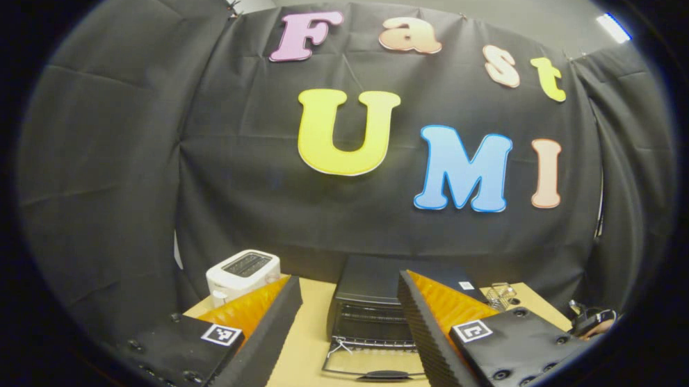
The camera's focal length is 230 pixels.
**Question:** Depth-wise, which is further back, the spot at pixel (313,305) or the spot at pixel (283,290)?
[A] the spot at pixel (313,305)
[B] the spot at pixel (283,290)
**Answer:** A

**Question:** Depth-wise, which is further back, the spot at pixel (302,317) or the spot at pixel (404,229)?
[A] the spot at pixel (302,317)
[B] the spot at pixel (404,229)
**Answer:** B

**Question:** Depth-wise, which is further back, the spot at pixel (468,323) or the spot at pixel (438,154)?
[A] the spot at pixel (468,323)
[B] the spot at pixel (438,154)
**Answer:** B

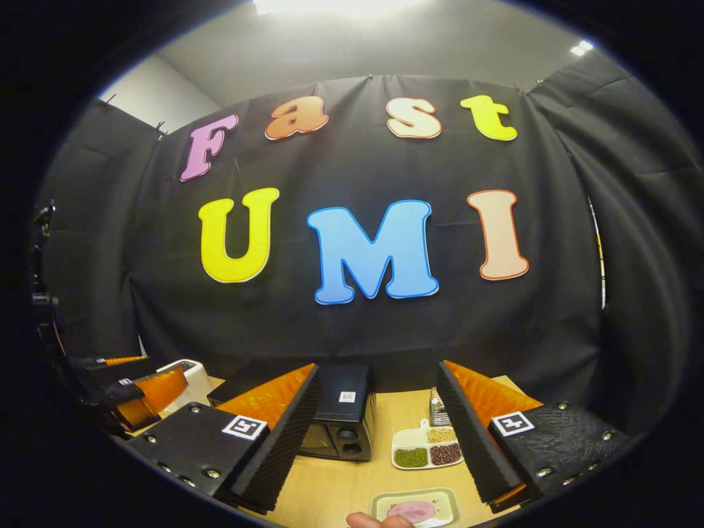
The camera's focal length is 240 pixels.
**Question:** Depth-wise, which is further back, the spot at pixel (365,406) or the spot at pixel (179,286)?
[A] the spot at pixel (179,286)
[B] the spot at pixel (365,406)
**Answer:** A

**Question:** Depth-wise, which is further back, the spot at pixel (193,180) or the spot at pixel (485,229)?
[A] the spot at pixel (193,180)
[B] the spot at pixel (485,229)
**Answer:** A

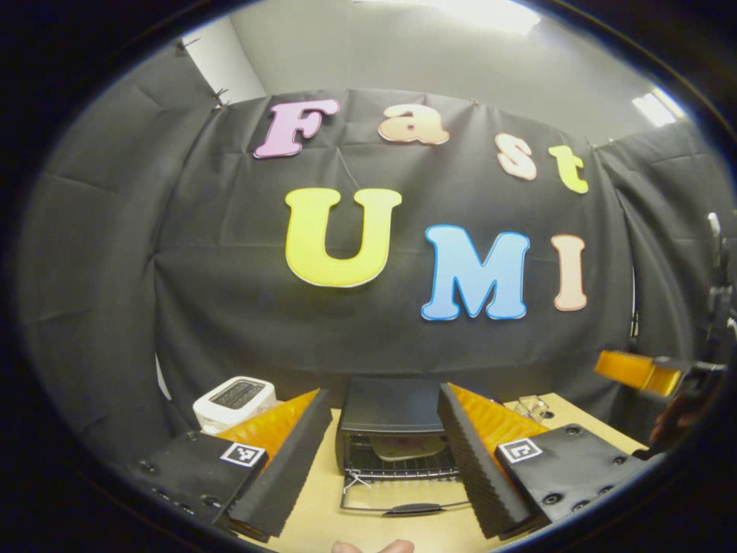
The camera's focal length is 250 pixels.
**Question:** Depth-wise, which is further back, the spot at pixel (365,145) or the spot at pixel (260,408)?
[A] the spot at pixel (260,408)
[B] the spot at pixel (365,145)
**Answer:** B

